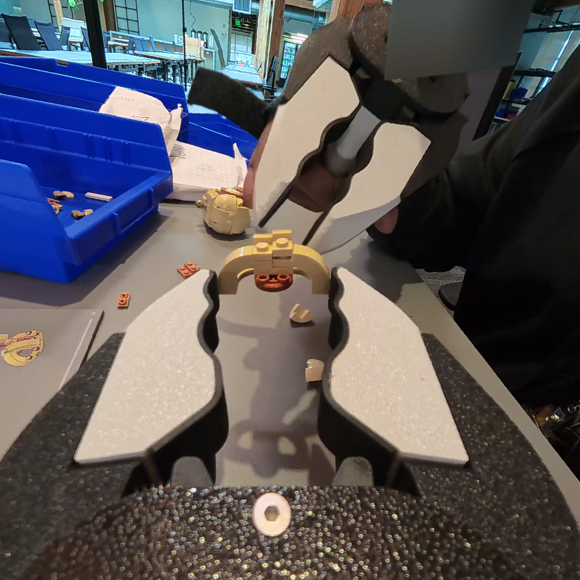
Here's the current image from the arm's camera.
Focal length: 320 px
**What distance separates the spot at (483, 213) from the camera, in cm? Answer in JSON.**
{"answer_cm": 37.0}

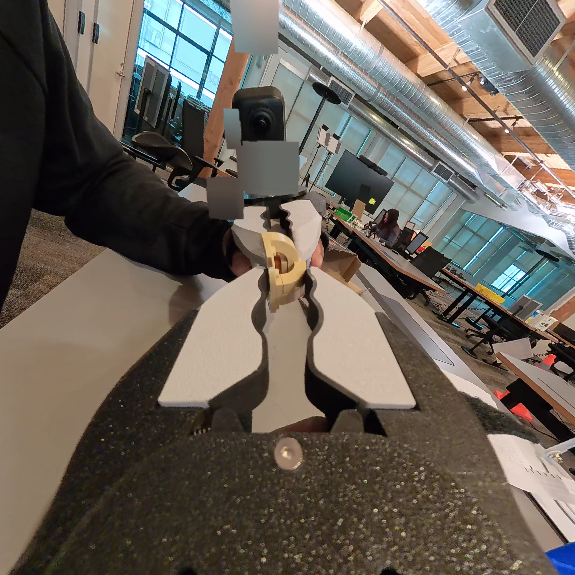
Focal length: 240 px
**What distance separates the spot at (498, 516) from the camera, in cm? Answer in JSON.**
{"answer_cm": 4.5}

